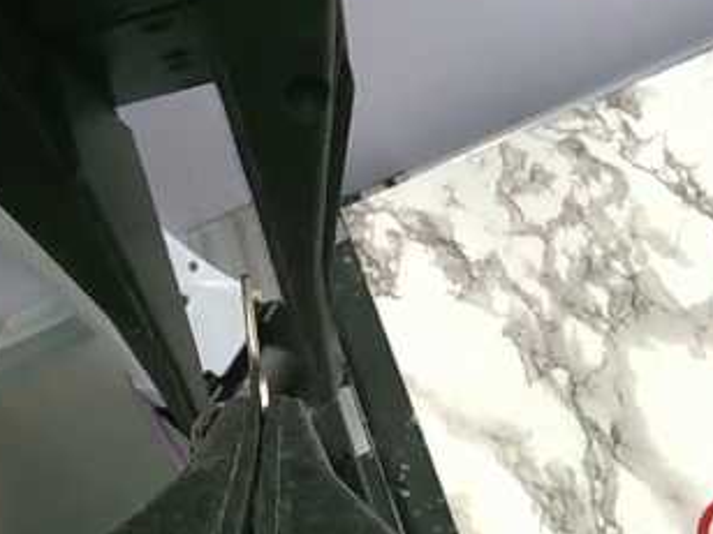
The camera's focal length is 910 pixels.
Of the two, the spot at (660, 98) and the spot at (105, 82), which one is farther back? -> spot at (660, 98)
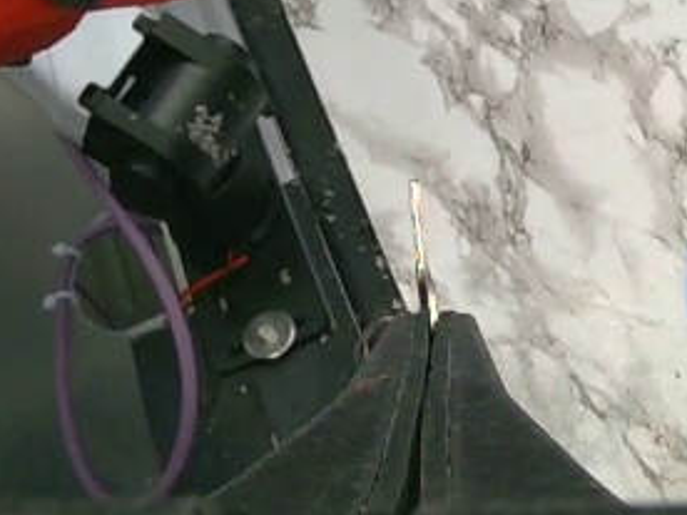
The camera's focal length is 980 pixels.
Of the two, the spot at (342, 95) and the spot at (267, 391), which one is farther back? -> spot at (342, 95)
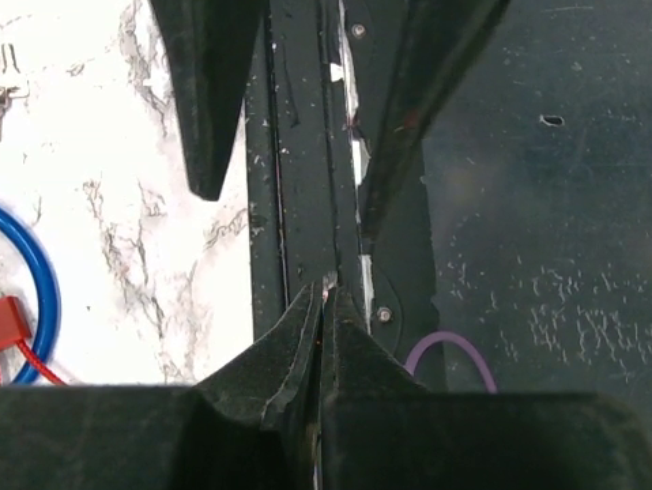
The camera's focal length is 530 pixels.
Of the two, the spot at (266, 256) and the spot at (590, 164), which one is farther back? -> spot at (590, 164)
